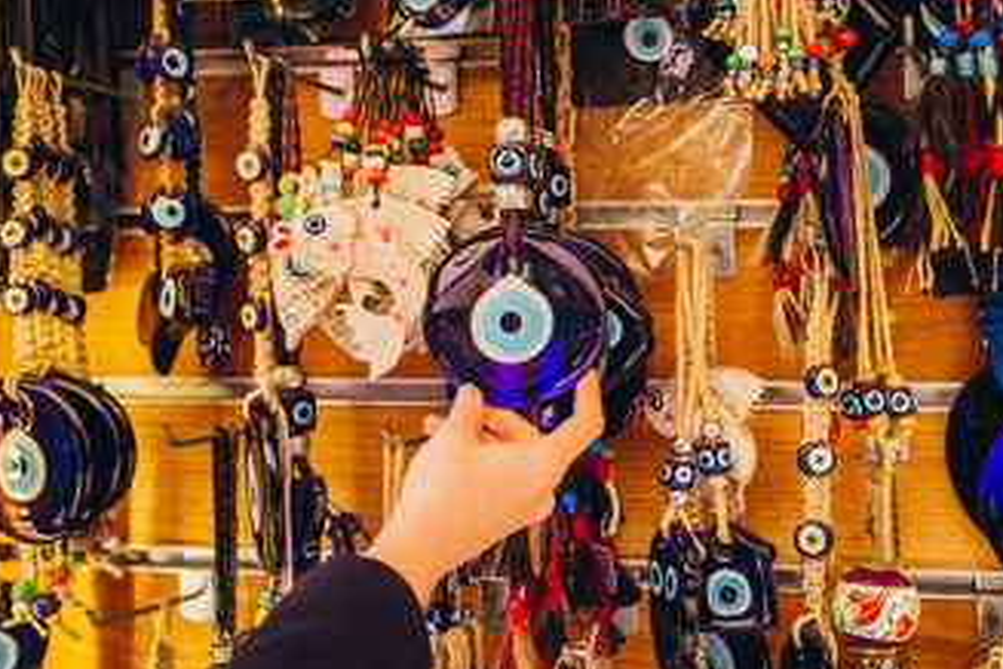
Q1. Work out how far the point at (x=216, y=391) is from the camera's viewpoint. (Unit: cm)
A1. 83.3 centimetres.

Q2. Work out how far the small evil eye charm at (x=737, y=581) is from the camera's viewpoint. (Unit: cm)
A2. 66.1 centimetres.

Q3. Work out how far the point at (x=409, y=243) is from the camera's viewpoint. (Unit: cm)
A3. 69.6 centimetres.

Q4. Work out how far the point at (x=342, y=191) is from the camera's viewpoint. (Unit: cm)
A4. 70.8 centimetres.

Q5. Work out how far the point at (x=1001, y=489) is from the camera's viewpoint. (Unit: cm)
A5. 65.1 centimetres.

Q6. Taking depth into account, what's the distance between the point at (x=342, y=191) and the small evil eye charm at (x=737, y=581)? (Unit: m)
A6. 0.338 metres.

